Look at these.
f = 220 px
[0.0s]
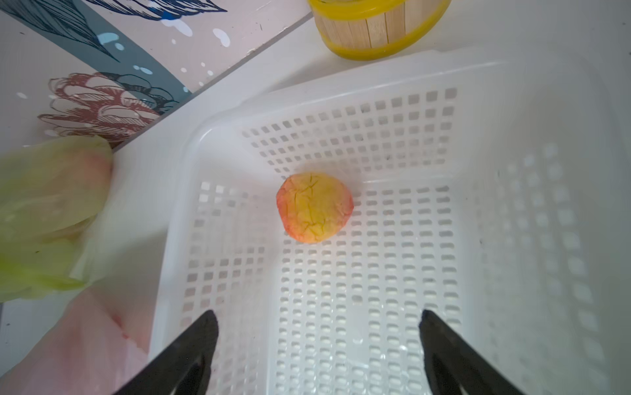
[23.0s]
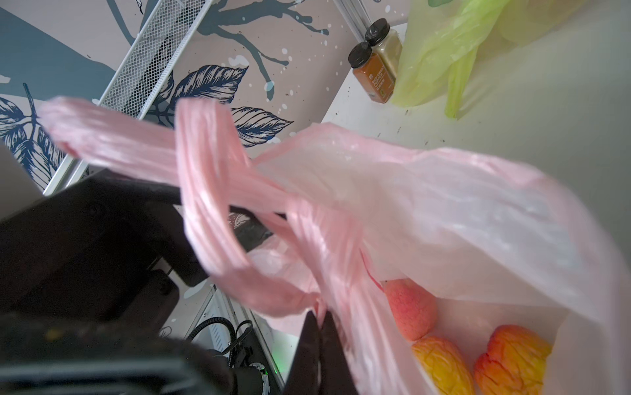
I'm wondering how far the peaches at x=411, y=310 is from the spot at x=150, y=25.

Approximately 566 mm

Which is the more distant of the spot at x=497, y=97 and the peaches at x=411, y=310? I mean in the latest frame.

The spot at x=497, y=97

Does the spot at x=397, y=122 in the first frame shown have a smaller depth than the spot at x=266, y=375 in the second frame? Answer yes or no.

Yes

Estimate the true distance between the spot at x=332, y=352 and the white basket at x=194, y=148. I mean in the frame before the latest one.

Approximately 216 mm

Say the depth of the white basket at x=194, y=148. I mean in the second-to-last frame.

Approximately 194 mm

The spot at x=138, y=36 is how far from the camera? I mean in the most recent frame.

Approximately 398 mm

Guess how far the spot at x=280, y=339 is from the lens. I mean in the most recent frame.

Approximately 407 mm

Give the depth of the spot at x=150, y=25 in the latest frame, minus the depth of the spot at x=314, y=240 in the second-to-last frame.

185 mm

